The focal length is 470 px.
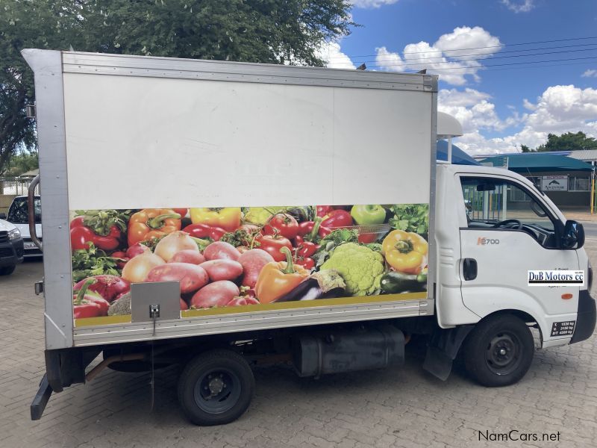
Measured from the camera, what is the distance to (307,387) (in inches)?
191

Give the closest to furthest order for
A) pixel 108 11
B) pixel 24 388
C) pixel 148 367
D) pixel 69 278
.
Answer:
pixel 69 278 < pixel 148 367 < pixel 24 388 < pixel 108 11

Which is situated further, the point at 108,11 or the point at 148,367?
the point at 108,11

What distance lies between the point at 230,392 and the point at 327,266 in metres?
1.40

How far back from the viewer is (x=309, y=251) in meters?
3.94

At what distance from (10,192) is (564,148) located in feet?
190

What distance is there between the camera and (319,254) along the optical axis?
3.98m

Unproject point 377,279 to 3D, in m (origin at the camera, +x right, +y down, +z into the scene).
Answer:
(0.70, 0.49, 4.17)

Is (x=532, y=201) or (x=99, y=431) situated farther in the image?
(x=532, y=201)

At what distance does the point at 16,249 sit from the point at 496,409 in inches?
406

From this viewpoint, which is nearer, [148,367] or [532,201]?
[148,367]

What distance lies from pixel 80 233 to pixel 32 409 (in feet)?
4.54

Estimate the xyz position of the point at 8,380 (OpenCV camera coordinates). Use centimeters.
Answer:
(-316, 170, 513)

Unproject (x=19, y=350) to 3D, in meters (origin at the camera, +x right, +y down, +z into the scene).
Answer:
(-3.60, 1.63, 6.08)

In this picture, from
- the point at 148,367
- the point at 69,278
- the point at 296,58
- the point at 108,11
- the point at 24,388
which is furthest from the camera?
the point at 296,58

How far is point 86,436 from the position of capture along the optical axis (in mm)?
3920

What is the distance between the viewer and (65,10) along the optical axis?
10750 mm

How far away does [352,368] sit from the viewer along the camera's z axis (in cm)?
437

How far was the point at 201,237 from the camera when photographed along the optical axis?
3664 millimetres

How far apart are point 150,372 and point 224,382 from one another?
36.0 inches

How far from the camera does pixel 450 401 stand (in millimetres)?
4512

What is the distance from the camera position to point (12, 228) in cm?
1072

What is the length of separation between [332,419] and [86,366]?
2.15 metres
